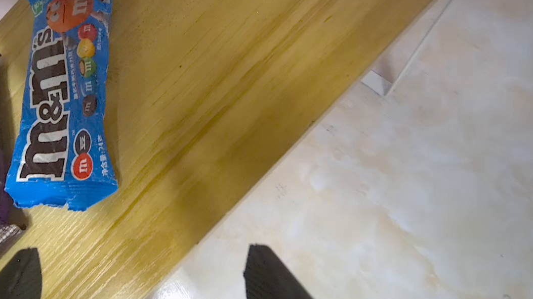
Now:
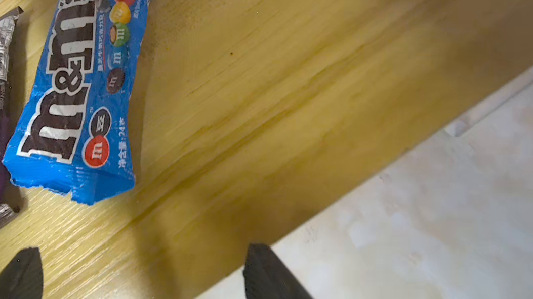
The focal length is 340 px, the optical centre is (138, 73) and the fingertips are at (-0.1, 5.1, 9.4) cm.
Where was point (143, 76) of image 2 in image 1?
[112, 96]
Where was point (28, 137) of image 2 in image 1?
[24, 164]
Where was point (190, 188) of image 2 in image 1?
[162, 181]
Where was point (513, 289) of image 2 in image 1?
[438, 195]
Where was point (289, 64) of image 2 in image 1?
[224, 68]
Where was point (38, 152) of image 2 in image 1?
[34, 176]
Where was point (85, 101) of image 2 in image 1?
[67, 126]
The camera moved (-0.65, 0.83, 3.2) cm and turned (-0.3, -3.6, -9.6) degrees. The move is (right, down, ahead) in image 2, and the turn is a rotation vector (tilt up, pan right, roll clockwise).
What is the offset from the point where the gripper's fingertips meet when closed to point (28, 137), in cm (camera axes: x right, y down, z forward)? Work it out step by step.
Same point in image 1: (24, 164)
Lens distortion: small
With the camera's turn undone = (24, 164) rotated by (0.3, 3.6, 9.6) degrees = (34, 142)
Disparity in x = 34 - 28 = 6 px, too small to triangulate
Estimated depth ~ 15.2 cm
Right of the camera ~ -4.9 cm
Down from the camera ~ 2.7 cm
Offset = (right, down, depth) - fingertips = (-4.9, 2.7, 15.2) - (-0.1, 5.1, 9.4) = (-4.8, -2.4, 5.8) cm
If I closed now, would that point be between the fingertips? no
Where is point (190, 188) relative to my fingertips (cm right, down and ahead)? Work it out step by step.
Same point in image 1: (162, 181)
Lens distortion: small
With the camera's turn undone = (162, 181) rotated by (0.3, 3.6, 9.6) degrees = (165, 184)
Disparity in x = 165 - 190 = -25 px
Pixels from centre = 165 - 138 = 27 px
Depth = (focal length * move right - pixels from centre * move ahead) / disparity = (340 * (-0.65) - 27 * 3.2) / (-25) = (-221 - 86.4) / (-25) = -307.4 / (-25) = 12.3 cm
Right of the camera ~ 1.9 cm
Down from the camera ~ 3.9 cm
Offset = (right, down, depth) - fingertips = (1.9, 3.9, 12.3) - (-0.1, 5.1, 9.4) = (2.0, -1.2, 2.9) cm
If I closed now, would that point be between the fingertips? no
